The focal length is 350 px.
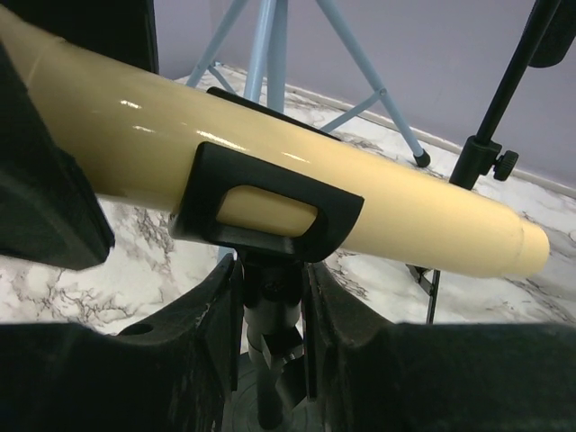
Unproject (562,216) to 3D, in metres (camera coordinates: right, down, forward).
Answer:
(0.346, -0.003, 0.445)

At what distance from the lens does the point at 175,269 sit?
0.352 metres

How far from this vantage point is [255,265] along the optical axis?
0.382ft

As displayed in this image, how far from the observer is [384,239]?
0.348 feet

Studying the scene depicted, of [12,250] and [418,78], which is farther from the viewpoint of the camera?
[418,78]

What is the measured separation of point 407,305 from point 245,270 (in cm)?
25.5

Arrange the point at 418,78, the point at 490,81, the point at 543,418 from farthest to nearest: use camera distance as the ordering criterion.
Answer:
the point at 418,78, the point at 490,81, the point at 543,418

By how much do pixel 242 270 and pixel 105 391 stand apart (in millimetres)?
83

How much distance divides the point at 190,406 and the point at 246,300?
6.2 centimetres

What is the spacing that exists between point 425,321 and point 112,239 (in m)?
0.299

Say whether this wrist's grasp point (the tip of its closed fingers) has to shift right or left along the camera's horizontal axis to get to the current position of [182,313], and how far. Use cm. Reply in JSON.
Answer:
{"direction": "left", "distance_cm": 2.1}

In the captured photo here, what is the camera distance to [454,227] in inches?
4.41

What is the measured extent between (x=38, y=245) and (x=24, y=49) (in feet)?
0.128

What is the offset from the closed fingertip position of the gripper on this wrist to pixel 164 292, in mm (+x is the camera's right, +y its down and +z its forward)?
(-113, 51, 182)

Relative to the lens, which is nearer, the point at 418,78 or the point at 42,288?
the point at 42,288

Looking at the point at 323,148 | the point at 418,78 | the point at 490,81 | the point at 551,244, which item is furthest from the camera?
the point at 418,78

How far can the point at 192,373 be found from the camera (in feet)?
0.210

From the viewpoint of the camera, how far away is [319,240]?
0.315 ft

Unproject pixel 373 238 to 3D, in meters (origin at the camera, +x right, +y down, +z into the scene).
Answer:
(0.024, 0.006, 0.105)

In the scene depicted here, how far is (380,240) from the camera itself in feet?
0.348

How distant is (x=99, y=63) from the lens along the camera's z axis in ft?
0.249

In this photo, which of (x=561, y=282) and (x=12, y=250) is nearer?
(x=12, y=250)

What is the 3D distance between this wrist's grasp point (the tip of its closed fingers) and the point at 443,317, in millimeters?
242

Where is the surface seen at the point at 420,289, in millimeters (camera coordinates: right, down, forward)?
(129, 70, 348)

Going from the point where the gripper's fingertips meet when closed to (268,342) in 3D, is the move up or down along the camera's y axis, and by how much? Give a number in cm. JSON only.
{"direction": "down", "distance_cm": 2.8}

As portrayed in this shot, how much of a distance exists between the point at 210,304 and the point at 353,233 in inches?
1.73

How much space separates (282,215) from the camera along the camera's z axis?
92 mm
